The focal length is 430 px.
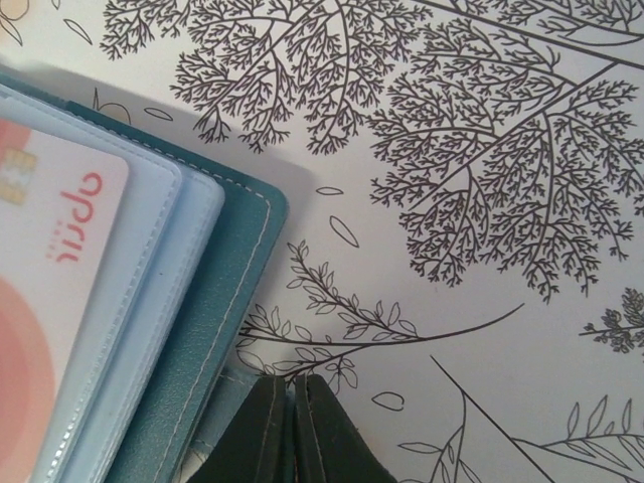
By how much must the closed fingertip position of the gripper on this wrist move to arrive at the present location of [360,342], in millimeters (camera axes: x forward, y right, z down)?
(2, 14, -12)

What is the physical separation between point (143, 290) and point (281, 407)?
3.5 cm

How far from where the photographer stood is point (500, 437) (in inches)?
3.74

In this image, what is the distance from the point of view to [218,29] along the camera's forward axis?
0.330 feet

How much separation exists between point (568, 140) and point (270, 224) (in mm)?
66

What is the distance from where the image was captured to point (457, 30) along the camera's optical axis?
98 mm

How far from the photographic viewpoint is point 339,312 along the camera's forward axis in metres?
0.10

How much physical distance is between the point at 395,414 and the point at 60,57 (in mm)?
117

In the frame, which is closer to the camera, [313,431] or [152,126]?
[313,431]

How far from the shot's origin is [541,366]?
0.10 metres

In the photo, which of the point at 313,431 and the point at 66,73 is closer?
the point at 313,431

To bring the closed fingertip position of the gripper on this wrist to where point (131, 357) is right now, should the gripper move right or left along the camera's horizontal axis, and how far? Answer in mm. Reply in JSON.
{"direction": "left", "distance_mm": 33}

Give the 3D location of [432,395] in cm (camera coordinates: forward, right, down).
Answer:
(9.6, 2.4, 3.4)

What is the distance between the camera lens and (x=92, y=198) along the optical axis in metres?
0.08

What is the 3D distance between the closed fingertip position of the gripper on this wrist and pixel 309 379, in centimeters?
1.0

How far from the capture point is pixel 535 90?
9.7 centimetres

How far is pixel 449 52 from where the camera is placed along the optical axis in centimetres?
9.8

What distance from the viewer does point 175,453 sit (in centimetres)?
9.2

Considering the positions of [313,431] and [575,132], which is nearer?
[313,431]

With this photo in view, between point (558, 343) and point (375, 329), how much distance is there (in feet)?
0.13

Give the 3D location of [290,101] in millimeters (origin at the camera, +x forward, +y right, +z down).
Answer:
(99, -7, -32)

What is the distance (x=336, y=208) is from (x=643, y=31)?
74 mm

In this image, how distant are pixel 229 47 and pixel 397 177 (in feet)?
0.16

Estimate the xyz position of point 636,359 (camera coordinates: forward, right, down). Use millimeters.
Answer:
(94, 65, 25)
